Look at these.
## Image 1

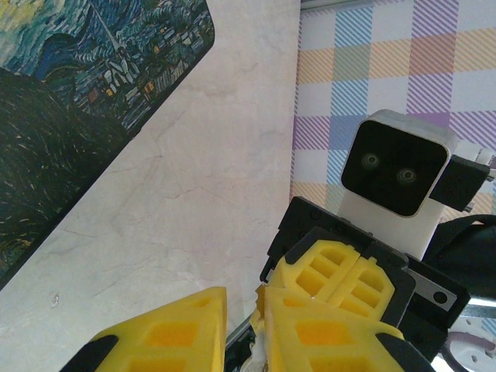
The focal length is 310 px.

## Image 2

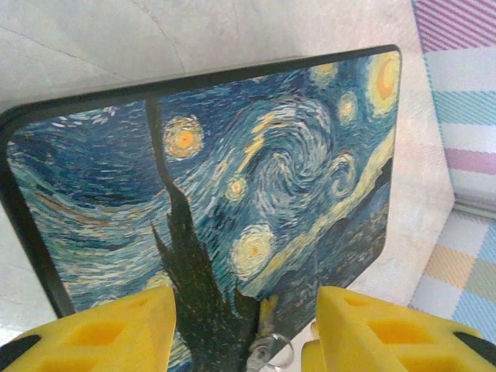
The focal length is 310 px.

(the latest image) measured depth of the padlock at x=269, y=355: 0.194 m
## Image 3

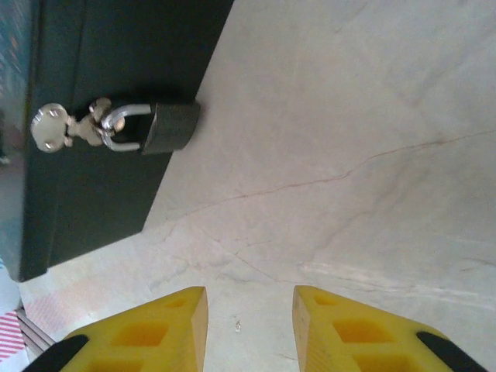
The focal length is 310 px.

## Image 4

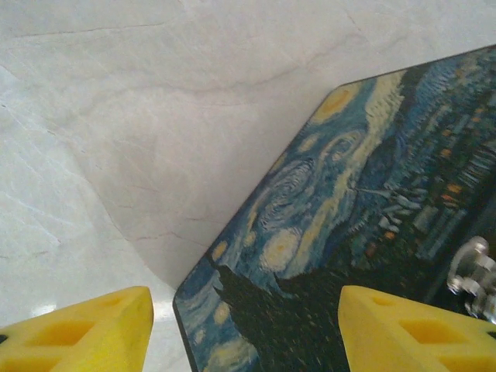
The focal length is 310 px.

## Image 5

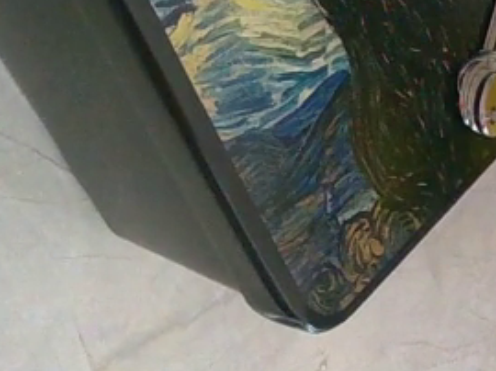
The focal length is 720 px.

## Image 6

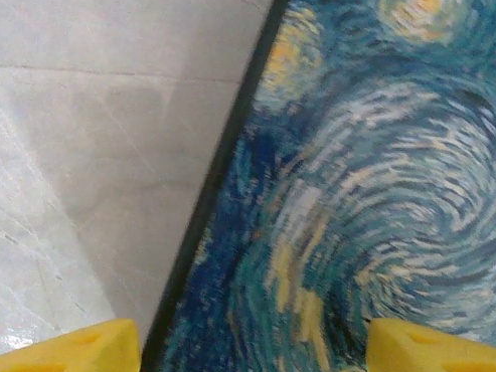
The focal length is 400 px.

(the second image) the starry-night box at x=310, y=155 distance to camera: 0.175 m
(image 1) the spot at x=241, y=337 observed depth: 0.525 m
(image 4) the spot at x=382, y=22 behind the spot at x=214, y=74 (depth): 0.049 m
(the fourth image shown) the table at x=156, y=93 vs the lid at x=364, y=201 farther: the table
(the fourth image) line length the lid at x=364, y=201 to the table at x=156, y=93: 0.175 m
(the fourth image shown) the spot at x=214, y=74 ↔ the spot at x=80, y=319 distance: 0.221 m
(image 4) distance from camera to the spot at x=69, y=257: 0.231 m
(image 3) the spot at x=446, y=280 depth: 0.119 m
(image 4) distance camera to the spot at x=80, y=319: 0.070 m
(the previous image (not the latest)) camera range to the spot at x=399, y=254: 0.172 m
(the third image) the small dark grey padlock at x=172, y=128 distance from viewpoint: 0.164 m
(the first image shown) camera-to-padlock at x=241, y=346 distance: 0.516 m
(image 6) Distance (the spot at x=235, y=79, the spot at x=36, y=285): 0.120 m
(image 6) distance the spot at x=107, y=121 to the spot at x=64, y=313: 0.083 m
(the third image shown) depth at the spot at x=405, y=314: 0.132 m
